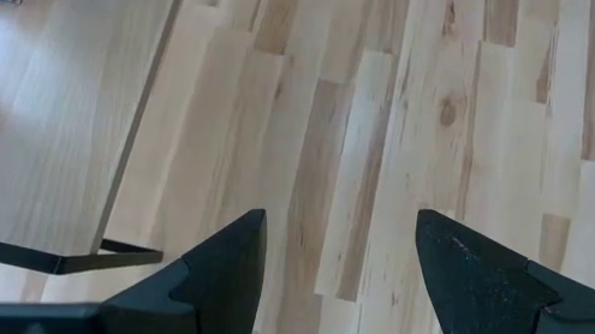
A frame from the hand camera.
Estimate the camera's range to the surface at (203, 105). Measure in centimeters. Approx. 44.1 cm
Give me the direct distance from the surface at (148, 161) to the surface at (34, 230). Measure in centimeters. Approx. 16.9 cm
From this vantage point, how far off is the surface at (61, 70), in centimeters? Approx. 29.1 cm
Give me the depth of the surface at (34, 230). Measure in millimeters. Approx. 268 mm
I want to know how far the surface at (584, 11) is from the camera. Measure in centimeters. Approx. 46.2 cm
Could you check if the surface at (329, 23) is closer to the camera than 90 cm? Yep
